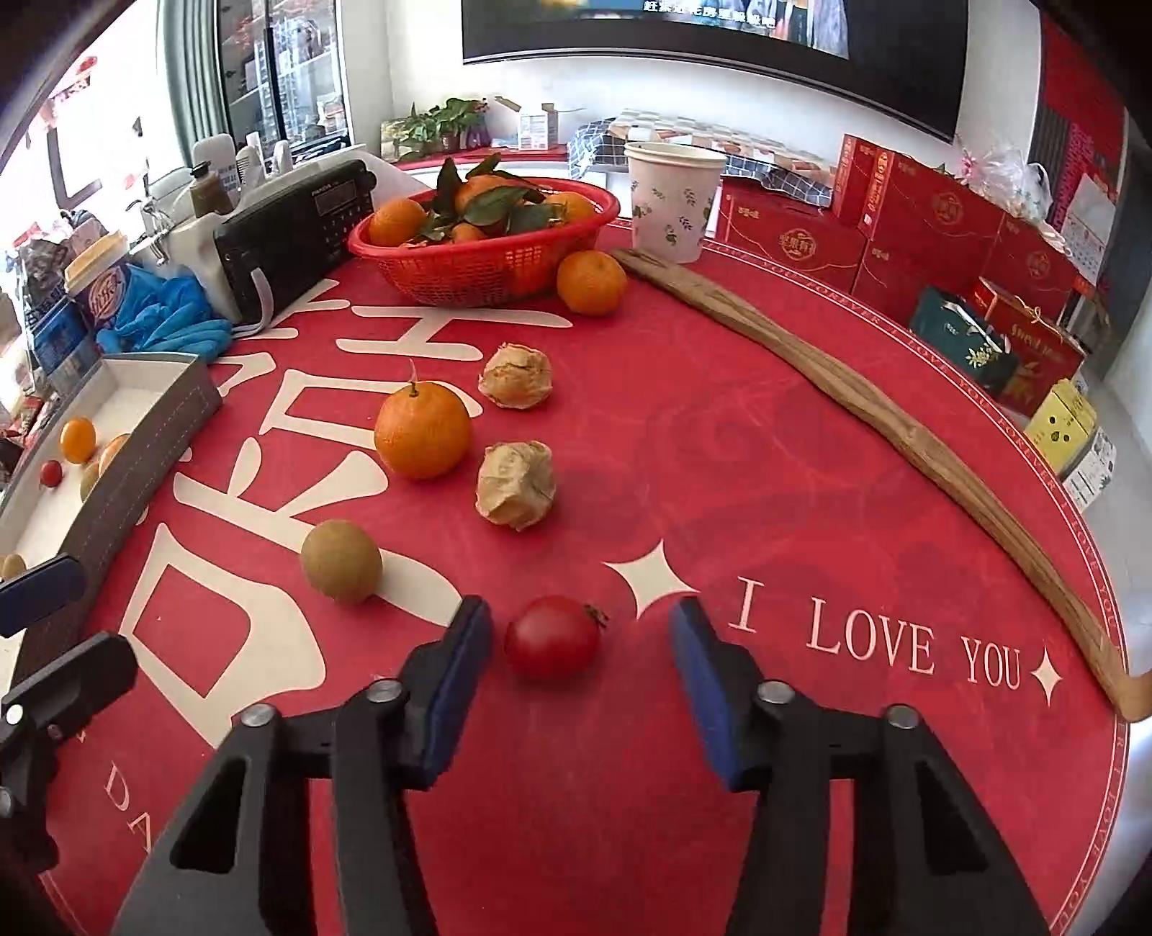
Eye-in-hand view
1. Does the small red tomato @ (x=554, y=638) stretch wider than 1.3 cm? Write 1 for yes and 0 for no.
1
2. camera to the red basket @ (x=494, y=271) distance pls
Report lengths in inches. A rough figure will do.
8 in.
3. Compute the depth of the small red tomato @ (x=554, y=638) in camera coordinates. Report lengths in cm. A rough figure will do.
Around 11 cm.
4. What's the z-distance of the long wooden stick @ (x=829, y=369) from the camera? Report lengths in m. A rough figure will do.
About 0.20 m.
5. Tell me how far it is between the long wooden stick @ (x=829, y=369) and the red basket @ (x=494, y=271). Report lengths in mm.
It's about 180 mm.
